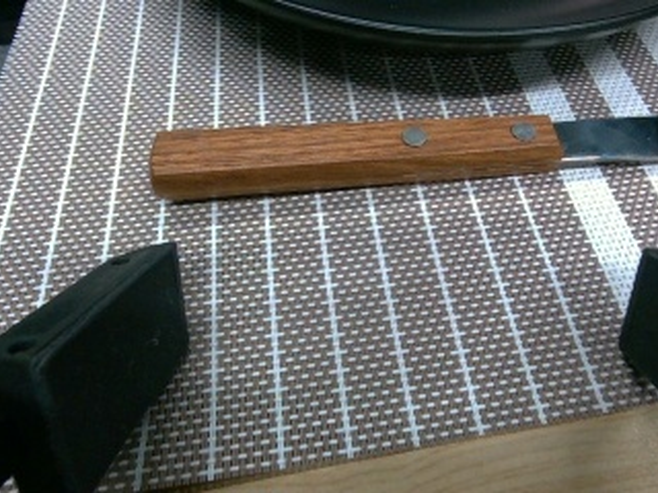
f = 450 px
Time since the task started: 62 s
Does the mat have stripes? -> Yes, it has pale stripes.
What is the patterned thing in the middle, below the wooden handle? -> Placemat
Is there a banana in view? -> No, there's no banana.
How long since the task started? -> The task started 62 seconds ago.
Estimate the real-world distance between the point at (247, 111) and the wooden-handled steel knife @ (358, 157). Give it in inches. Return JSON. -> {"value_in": 1.6}
